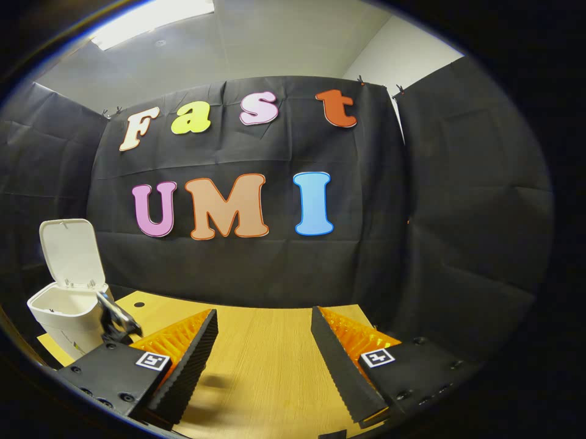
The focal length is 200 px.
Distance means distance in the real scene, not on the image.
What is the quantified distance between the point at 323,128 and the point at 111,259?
1.412m

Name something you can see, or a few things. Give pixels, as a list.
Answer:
- garbage bin [63,314]

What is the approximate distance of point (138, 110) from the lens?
0.849m

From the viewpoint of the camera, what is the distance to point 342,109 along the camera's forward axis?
2.838 ft

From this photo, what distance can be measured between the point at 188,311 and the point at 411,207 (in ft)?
3.754

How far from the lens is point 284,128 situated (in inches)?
33.11

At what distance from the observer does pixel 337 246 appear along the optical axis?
834 millimetres

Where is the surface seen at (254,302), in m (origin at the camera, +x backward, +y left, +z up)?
(-0.826, 0.163, -0.427)

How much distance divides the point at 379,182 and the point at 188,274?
1.007 meters

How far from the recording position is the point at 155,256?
0.807 m

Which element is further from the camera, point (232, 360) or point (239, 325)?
point (239, 325)

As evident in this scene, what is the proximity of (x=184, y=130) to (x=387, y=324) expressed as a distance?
1.564 meters

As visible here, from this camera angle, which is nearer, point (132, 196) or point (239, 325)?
point (239, 325)

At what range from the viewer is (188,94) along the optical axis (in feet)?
2.797

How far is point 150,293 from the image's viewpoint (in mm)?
800

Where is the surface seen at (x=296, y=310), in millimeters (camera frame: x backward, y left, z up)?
(-788, -31, -443)

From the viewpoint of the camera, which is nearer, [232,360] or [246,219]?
[232,360]

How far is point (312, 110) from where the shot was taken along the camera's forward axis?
0.856 m
